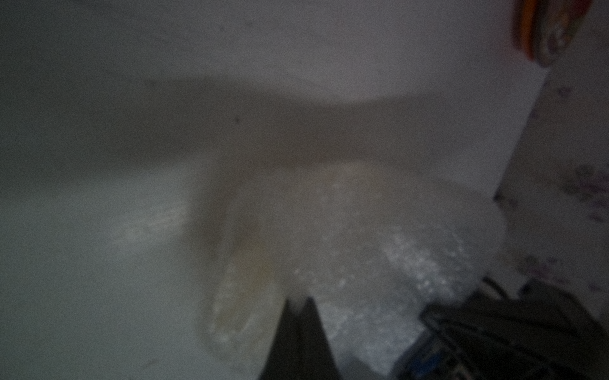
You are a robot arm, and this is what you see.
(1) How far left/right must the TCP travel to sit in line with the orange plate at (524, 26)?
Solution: 23.8 cm to the right
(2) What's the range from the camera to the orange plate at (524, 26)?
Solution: 22.7 cm
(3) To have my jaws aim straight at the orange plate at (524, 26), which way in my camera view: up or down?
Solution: Up
